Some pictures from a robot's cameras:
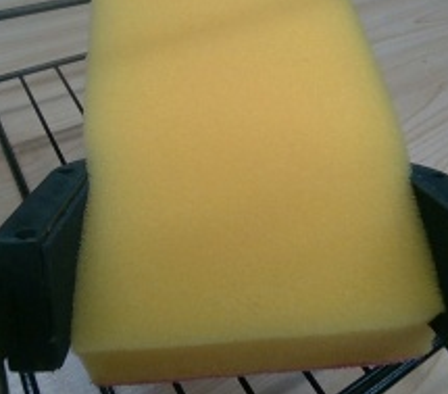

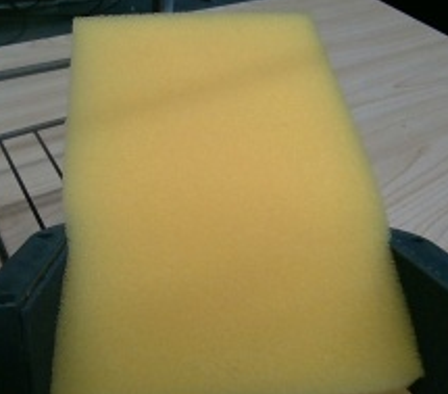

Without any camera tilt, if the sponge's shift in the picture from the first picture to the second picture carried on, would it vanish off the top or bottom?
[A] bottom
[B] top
[A]
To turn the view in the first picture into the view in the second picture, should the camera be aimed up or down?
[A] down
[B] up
[B]
